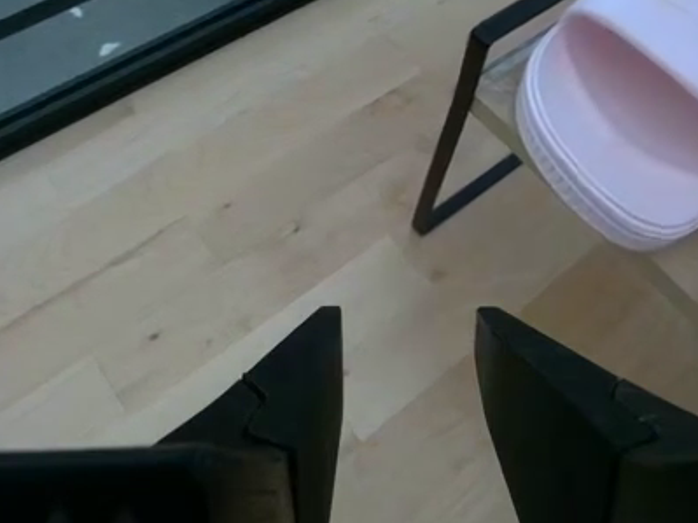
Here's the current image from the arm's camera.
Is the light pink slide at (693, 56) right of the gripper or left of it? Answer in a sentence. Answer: Measured against the claw, the light pink slide at (693, 56) lies right.
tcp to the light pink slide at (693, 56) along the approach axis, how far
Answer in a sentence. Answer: In the gripper's forward direction, the gap from the tips to the light pink slide at (693, 56) measures 4.7 in.
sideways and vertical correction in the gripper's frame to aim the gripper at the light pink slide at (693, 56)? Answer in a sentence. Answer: To center the light pink slide at (693, 56) on the tool axis, the gripper moves 4.5 in to the right and 1.7 in up.
